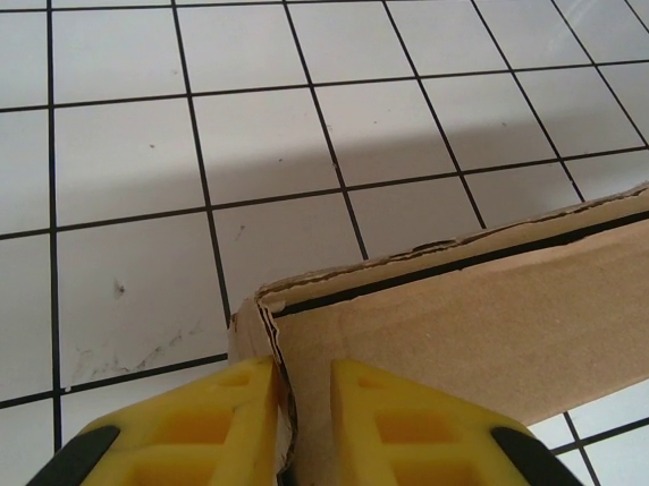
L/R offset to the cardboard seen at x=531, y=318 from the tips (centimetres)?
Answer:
Right 6.7 centimetres.
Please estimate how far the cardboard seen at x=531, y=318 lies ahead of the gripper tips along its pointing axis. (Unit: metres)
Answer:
0.035 metres.
